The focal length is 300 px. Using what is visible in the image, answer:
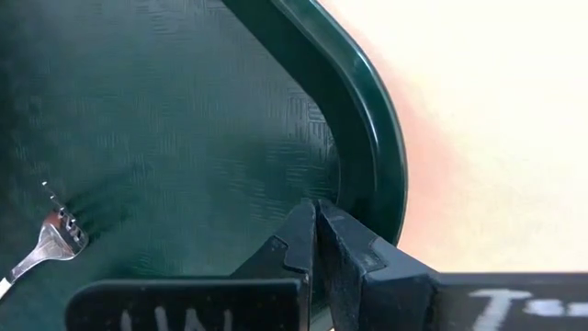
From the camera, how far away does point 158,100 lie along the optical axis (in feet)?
0.463

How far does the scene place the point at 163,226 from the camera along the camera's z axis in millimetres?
155

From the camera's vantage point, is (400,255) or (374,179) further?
(374,179)

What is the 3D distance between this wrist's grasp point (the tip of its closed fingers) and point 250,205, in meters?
0.043

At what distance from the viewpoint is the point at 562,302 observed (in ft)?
0.115

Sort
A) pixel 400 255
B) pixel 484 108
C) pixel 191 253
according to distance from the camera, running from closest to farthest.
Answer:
pixel 400 255
pixel 484 108
pixel 191 253

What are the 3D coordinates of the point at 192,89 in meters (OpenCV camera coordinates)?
(-0.045, -0.035, 0.136)

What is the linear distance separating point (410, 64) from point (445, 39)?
0.014 m

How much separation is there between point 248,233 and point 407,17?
0.367 ft

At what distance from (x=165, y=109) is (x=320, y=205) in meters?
0.090

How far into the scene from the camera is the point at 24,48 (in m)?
0.153

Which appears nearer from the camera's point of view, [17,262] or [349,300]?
[349,300]

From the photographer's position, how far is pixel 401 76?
11.1 centimetres

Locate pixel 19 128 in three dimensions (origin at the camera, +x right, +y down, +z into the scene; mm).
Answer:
(-150, -21, 163)

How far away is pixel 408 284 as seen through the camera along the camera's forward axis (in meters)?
0.042

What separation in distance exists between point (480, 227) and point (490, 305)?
92 millimetres

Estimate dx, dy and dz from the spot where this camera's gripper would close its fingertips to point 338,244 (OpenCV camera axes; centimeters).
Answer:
(0.1, 0.1, -3.4)

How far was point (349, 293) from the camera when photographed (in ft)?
0.222

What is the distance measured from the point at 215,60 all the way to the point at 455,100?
9.9 cm

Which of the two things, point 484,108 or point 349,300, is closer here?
point 349,300

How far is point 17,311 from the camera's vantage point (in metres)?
0.184

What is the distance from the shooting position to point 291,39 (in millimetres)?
122

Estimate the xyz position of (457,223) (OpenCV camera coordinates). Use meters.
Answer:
(0.065, 0.023, 0.116)

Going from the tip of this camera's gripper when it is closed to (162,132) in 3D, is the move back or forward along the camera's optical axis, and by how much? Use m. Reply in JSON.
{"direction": "forward", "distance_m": 0.035}

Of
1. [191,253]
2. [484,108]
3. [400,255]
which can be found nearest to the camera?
[400,255]

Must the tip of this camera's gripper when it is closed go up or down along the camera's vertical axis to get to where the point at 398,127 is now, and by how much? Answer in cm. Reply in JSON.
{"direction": "up", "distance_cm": 3.3}

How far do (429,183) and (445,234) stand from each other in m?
0.022
